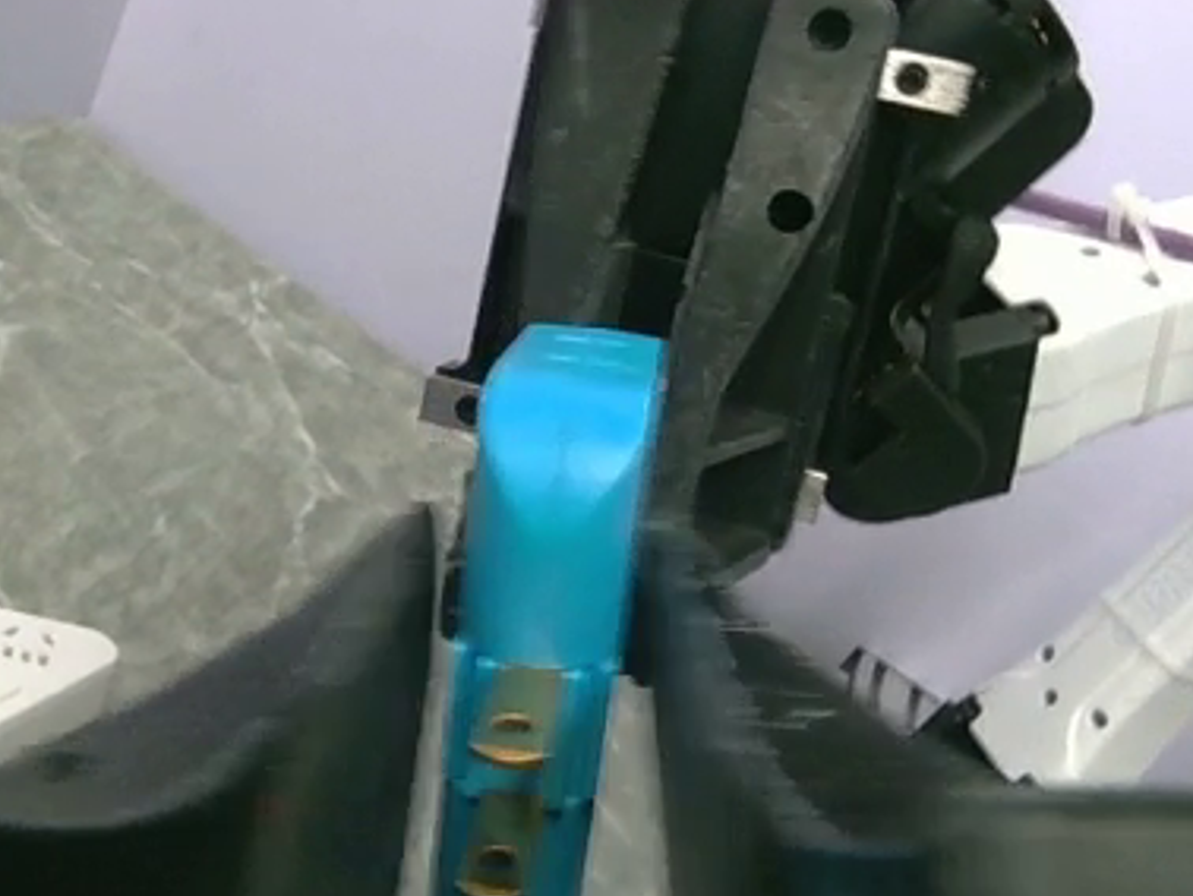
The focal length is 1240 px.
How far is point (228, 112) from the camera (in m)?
0.913
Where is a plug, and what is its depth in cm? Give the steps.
Position in the image: (563, 518)
Edge pixels: (447, 631), (622, 657)
Apparent span = √((622 - 447)² + (657 - 631)²) = 177 px
True span ≈ 1.7 cm
Distance from the camera = focal length × true span / apparent span = 1240 × 1.7 / 177 = 11.9 cm
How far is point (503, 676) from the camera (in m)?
0.113
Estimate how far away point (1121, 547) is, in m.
0.792
